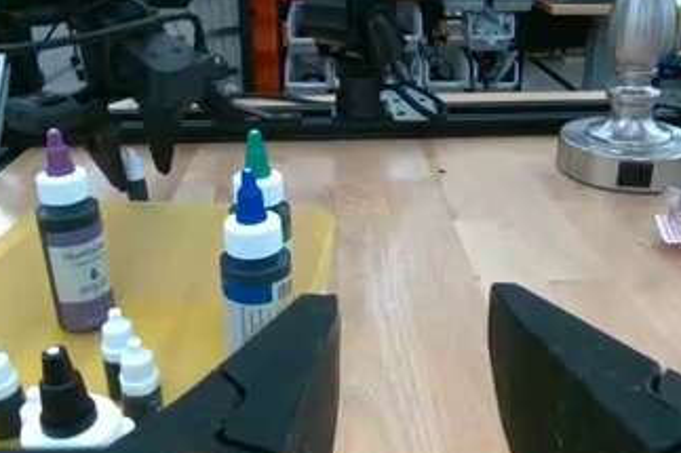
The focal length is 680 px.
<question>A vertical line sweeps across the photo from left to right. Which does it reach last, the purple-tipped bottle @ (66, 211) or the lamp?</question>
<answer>the lamp</answer>
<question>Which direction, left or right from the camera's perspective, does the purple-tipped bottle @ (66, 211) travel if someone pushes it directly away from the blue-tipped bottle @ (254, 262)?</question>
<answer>left</answer>
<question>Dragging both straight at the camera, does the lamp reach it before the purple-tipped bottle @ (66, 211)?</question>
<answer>no</answer>
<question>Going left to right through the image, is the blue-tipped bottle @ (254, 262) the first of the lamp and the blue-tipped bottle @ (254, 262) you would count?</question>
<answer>yes</answer>
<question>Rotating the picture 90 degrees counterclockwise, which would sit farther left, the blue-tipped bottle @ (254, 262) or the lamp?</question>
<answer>the lamp</answer>
